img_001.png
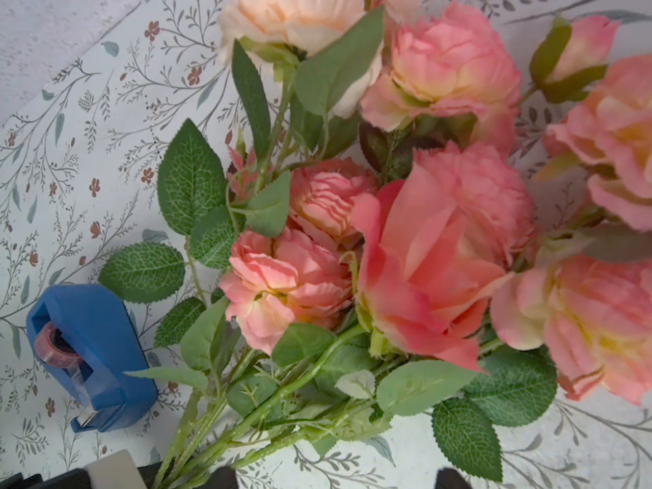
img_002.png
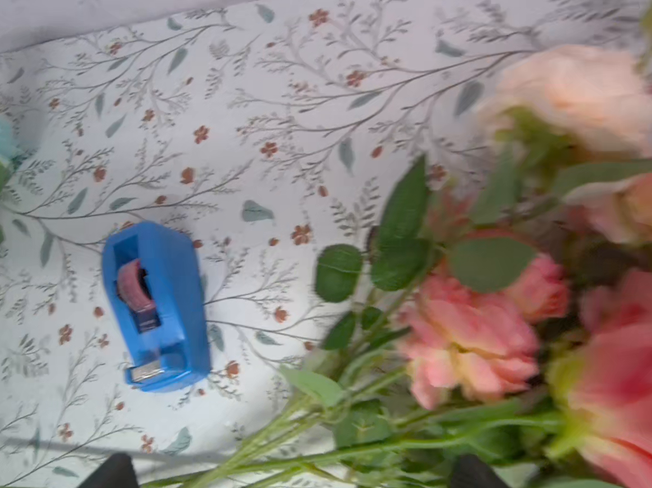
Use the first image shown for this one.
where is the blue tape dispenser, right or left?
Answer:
left
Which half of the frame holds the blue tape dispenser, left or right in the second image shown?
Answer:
left
